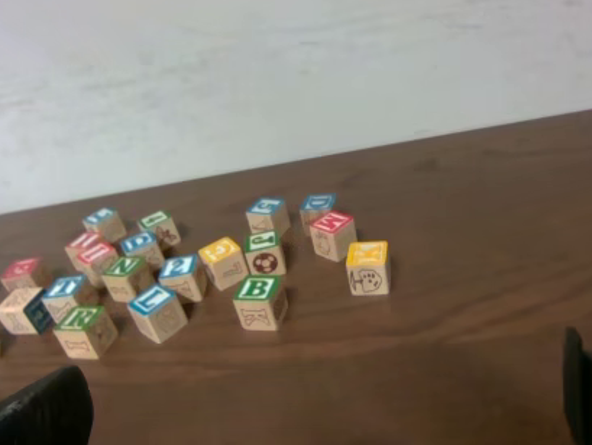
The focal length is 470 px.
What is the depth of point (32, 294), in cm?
40.7
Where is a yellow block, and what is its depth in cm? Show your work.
Location: (368, 252)
Edges: (347, 254), (386, 252)
Size in the image = √((386 − 347)² + (254 − 252)²) = 39 px
Real size ≈ 3.0 cm
Distance from the camera = focal length × real size / size in the image = 470 × 3.0 / 39 = 36.2 cm
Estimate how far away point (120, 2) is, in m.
0.527
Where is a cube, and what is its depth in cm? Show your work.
Location: (155, 308)
Edges: (144, 292), (172, 334)
Size in the image = √((172 − 144)² + (334 − 292)²) = 50 px
Real size ≈ 4.0 cm
Distance from the camera = focal length × real size / size in the image = 470 × 4.0 / 50 = 37.6 cm
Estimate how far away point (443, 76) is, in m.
0.571
